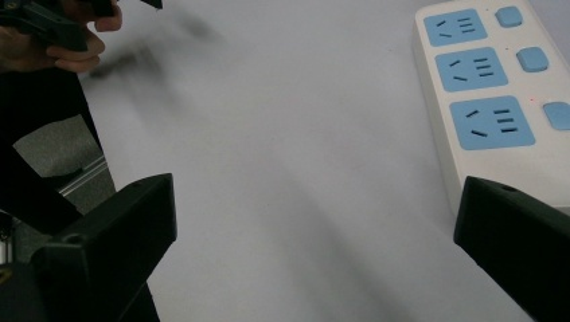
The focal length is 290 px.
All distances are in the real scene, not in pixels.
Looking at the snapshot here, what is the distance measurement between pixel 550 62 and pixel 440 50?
0.058m

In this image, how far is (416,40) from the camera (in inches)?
8.60

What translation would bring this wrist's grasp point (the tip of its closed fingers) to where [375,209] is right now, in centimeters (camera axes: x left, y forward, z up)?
(-4.8, 6.8, -2.4)

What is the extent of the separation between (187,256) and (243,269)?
0.145 ft

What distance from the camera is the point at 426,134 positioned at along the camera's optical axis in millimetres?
197

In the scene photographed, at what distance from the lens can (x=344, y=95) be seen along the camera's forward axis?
23.5 centimetres

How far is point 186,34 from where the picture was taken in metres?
0.357

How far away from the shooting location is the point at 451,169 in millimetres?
161

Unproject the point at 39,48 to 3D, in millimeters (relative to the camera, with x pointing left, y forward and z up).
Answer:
(255, 303, 117)

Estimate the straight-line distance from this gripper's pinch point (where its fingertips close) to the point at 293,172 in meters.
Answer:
0.099

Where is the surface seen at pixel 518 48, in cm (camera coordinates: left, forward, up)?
(-14.3, 17.8, 6.9)

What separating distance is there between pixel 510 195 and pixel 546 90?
5.08 inches

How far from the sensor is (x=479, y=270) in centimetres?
14.9

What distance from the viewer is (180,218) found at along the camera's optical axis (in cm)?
21.9

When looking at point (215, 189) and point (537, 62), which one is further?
point (215, 189)

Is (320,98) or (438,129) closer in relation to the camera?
(438,129)

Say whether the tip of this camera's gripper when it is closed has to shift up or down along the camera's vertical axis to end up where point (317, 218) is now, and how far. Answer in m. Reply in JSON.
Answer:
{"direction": "down", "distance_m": 0.030}

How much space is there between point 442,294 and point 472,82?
12.3 centimetres

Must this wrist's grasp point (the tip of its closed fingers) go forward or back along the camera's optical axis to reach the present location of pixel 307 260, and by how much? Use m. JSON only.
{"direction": "forward", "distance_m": 0.064}

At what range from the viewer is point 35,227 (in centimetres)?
46.9

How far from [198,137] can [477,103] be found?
0.684 feet

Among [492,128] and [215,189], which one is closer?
[492,128]

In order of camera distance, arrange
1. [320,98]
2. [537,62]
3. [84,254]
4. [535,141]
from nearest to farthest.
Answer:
[84,254] → [535,141] → [537,62] → [320,98]

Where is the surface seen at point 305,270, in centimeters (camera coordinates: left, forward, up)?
(-1.3, 17.4, -6.6)

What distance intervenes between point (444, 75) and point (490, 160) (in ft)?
0.208

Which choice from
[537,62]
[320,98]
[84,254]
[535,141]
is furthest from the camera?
[320,98]

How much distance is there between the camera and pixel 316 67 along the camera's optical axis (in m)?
0.261
